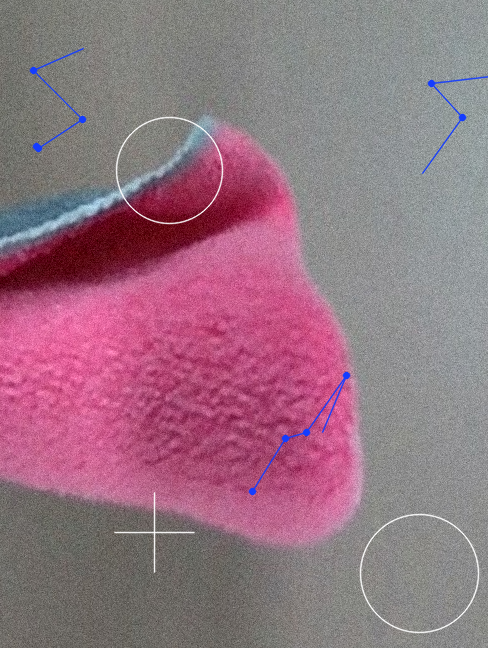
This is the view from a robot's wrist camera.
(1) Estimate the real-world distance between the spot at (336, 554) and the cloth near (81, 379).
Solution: 43.0 centimeters.
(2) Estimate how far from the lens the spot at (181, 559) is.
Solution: 55.8 centimeters.
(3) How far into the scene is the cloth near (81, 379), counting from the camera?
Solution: 13.6 centimeters.
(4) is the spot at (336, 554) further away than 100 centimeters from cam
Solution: No.
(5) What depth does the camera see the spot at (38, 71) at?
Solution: 56.3 centimeters.
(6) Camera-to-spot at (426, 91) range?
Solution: 52.5 centimeters.
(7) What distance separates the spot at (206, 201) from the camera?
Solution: 14.8 centimeters.
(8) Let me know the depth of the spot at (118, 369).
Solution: 13.7 centimeters.
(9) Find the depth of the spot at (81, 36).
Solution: 55.8 centimeters.
